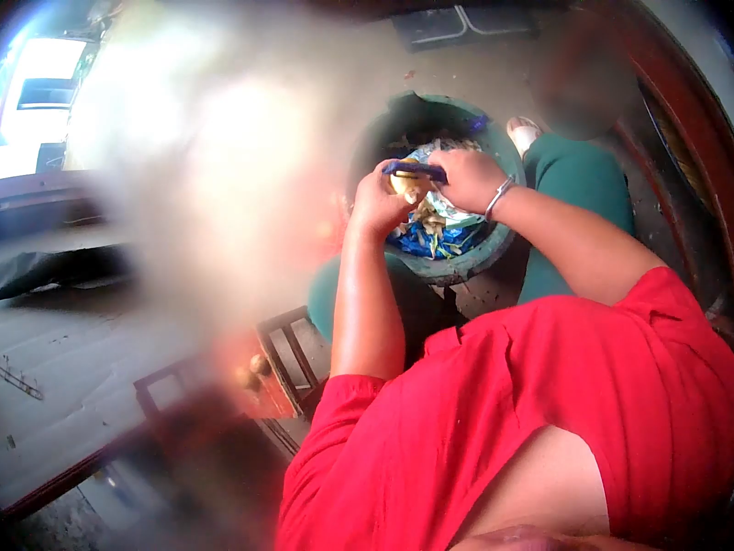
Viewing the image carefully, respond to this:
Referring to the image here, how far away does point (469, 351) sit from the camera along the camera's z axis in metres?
0.212

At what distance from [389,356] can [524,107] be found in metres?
0.838

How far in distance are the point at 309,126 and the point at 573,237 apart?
83.4cm

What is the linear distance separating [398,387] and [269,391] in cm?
63.7

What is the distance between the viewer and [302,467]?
0.209m

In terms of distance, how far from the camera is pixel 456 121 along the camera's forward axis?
48.3 centimetres

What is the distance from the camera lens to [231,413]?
0.760 meters

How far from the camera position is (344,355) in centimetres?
31.6

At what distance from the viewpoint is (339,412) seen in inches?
10.14

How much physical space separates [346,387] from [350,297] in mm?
106

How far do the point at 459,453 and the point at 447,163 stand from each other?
1.010ft

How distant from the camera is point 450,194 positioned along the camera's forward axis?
1.095ft

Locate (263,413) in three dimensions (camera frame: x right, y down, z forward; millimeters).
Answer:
(-322, 426, 765)

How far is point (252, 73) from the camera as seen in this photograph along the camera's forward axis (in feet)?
2.739

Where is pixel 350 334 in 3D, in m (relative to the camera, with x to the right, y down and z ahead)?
(-0.019, 0.069, 0.324)

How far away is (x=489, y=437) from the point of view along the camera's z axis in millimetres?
152

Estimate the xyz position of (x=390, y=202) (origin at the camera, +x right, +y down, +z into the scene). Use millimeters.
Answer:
(28, -88, 333)
